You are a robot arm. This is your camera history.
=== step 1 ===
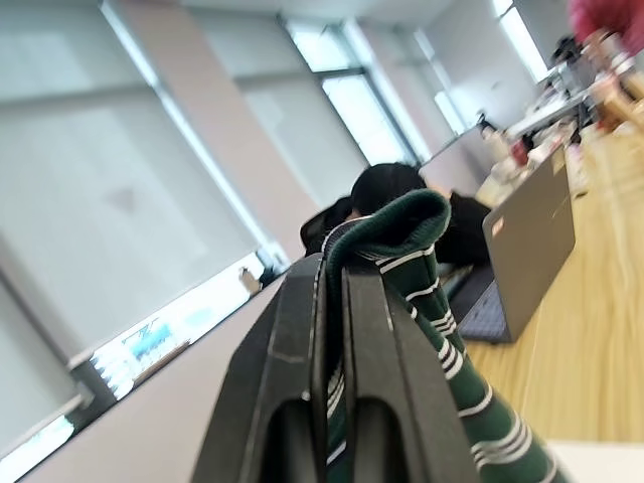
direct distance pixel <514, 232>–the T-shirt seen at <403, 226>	0.536m
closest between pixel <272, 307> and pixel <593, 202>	Pixel <272, 307>
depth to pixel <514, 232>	0.526m
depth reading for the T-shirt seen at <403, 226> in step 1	0.086m
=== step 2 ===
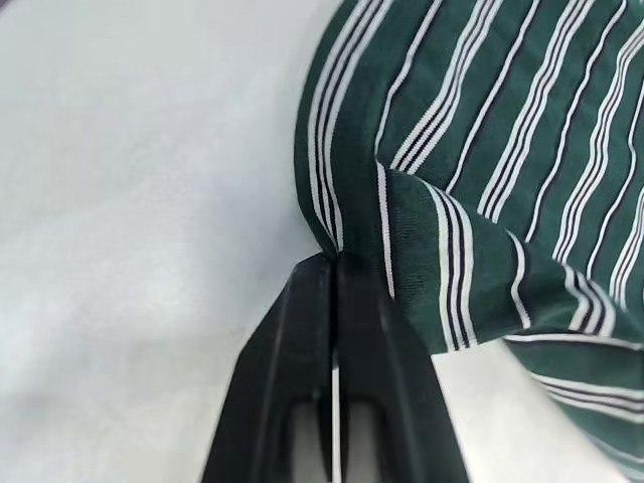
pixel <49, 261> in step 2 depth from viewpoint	0.083m
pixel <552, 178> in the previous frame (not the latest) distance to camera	0.580m
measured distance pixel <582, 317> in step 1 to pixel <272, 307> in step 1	0.586m
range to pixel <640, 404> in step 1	0.320m
